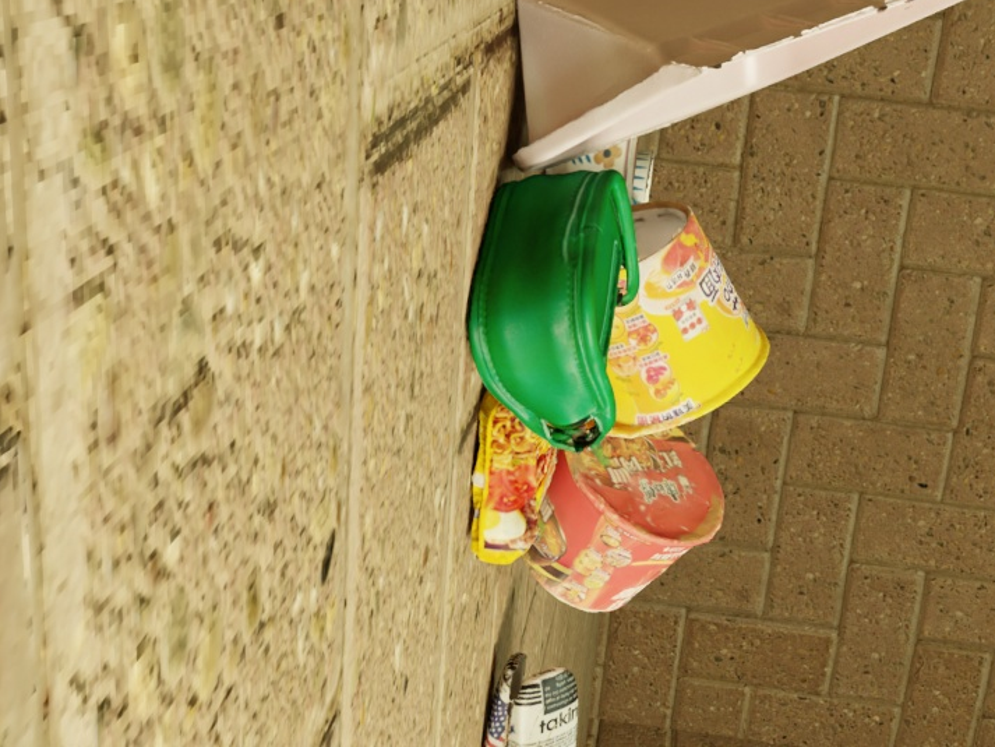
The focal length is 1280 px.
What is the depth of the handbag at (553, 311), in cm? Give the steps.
Edge pixels: (605, 170), (554, 448)
True span ≈ 15.1 cm
Apparent span = √((605 − 554)² + (448 − 170)²) = 283 px
Depth = focal length × true span ÷ apparent span = 1280 × 15.1 ÷ 283 = 68.3 cm
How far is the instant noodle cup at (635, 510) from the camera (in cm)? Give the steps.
Edge pixels: (539, 522), (722, 522)
True span ≈ 13.8 cm
Apparent span = 722 − 539 = 183 px
Depth = focal length × true span ÷ apparent span = 1280 × 13.8 ÷ 183 = 96.5 cm
